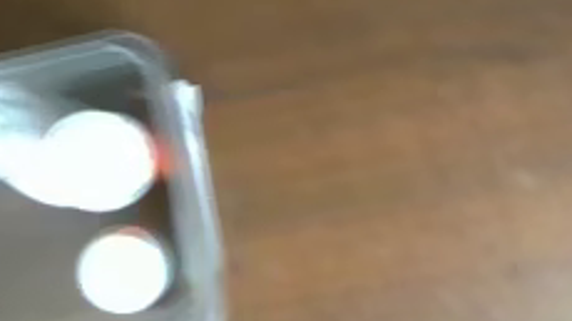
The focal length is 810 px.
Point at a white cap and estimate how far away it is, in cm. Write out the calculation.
Position in the image: (120, 269)
Endpoints: (78, 269), (170, 269)
Span in the image = 170 - 78 = 92 px
Real span ≈ 3.5 cm
Depth = focal length * real span / span in the image = 810 * 3.5 / 92 = 30.8 cm
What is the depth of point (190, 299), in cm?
34.8
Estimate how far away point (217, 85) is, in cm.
42.3
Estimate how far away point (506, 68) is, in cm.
41.3
